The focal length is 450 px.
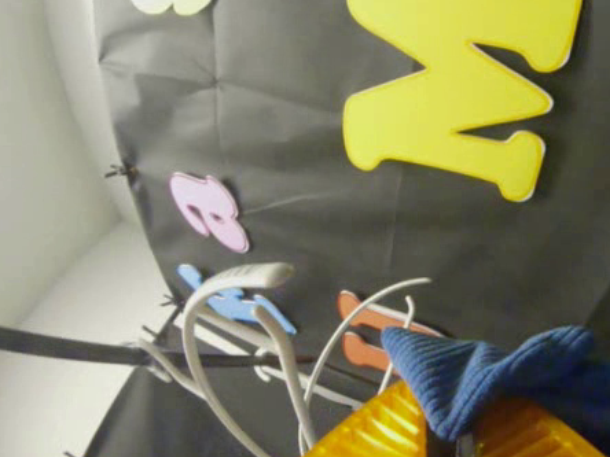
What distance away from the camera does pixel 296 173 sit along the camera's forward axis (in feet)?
2.50

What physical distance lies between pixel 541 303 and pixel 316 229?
0.42 metres

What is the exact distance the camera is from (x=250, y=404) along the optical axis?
1339mm

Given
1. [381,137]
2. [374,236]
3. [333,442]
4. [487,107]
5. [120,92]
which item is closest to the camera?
[333,442]

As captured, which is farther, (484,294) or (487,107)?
(484,294)

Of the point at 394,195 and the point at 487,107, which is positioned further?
the point at 394,195

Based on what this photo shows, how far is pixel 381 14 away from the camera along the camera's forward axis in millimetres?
480

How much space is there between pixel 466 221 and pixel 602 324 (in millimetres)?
305

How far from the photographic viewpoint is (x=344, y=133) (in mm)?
643

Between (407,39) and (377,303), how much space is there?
53.4 centimetres

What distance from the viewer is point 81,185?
88.55 inches

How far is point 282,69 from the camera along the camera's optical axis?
649mm

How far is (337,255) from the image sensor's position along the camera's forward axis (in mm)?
818

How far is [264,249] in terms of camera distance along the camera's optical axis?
0.95 meters

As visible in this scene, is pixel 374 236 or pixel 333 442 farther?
pixel 374 236

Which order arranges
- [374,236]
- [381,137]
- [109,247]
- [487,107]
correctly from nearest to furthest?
[487,107] → [381,137] → [374,236] → [109,247]

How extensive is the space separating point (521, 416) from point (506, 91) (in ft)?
1.50

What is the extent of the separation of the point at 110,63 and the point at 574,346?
1114mm

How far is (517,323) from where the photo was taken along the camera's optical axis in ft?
2.19

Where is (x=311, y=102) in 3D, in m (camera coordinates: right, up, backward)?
(0.003, 0.217, -0.652)

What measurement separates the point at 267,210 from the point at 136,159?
46.1 centimetres

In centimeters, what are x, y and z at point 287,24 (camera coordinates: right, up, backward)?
(-4.4, 33.6, -59.0)

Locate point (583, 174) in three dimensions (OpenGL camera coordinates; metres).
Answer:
(0.341, 0.072, -0.461)
